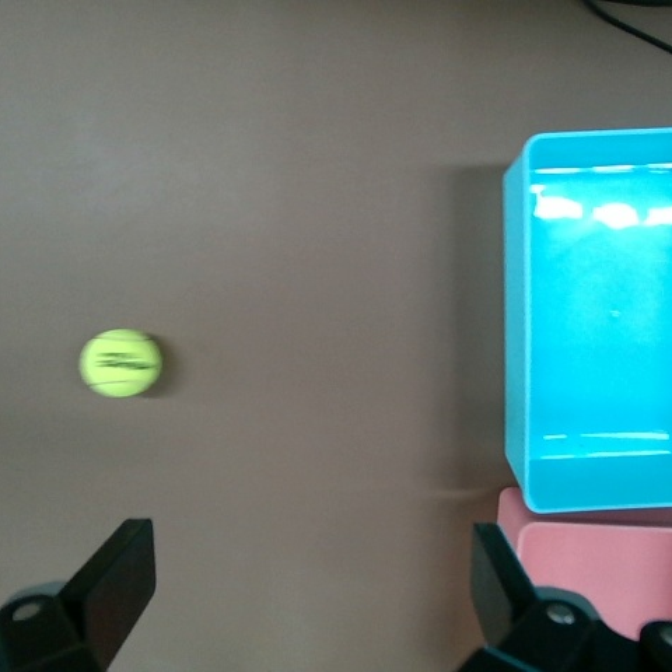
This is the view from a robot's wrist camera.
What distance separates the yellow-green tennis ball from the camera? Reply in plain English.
Measured from the camera, the yellow-green tennis ball is 51.7 centimetres away.

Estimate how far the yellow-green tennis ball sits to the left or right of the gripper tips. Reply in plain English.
The horizontal offset in the image from the tool tip to the yellow-green tennis ball is 20.8 centimetres to the left.

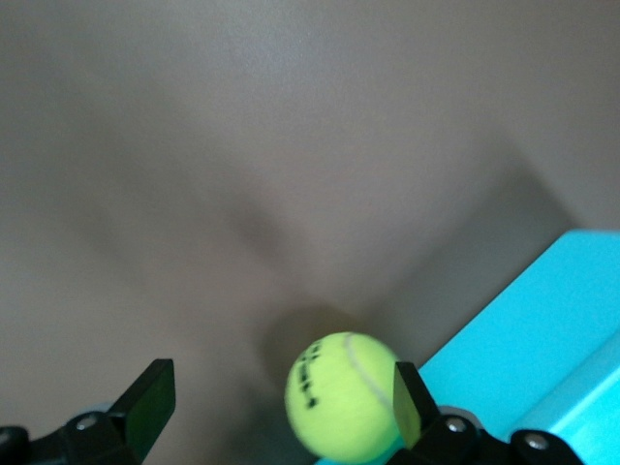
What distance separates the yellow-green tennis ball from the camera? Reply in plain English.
Measured from the camera, the yellow-green tennis ball is 16.7 centimetres away.

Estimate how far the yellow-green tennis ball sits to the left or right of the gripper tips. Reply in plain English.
The horizontal offset in the image from the tool tip to the yellow-green tennis ball is 2.4 centimetres to the right.

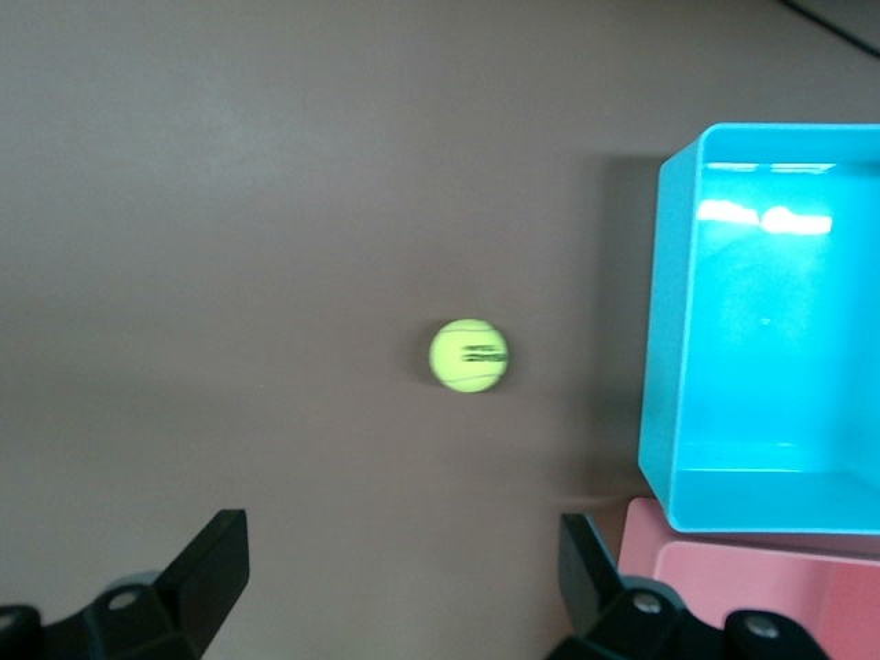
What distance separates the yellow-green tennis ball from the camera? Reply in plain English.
Measured from the camera, the yellow-green tennis ball is 46.2 centimetres away.

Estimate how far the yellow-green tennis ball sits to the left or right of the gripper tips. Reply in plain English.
The horizontal offset in the image from the tool tip to the yellow-green tennis ball is 3.6 centimetres to the right.

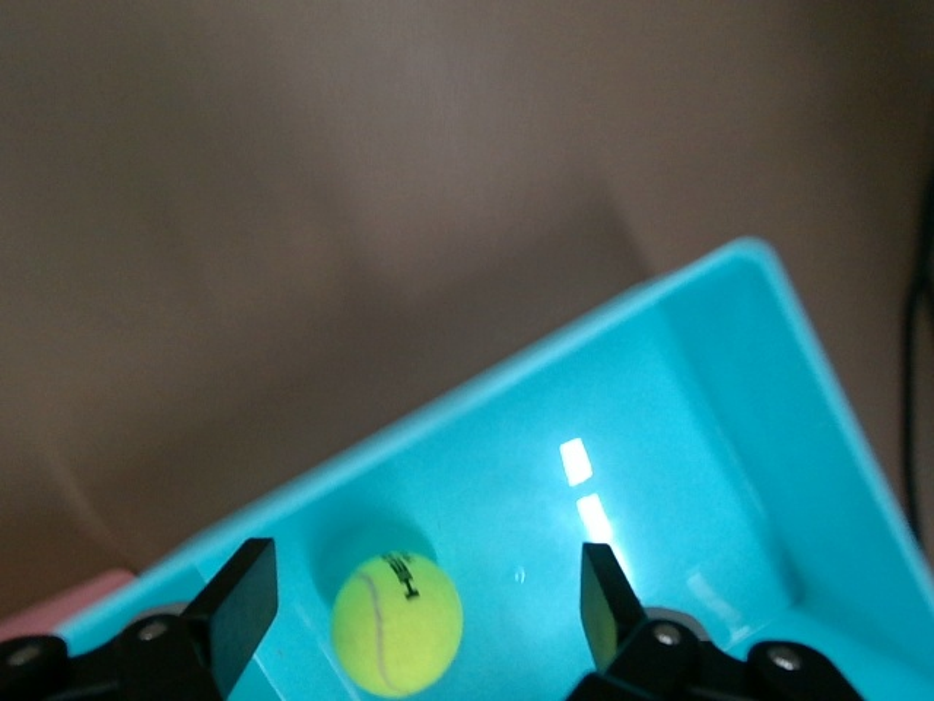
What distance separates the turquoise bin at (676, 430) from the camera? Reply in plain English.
Measured from the camera, the turquoise bin is 31.3 centimetres away.

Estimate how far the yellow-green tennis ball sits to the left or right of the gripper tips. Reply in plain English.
The horizontal offset in the image from the tool tip to the yellow-green tennis ball is 2.1 centimetres to the left.

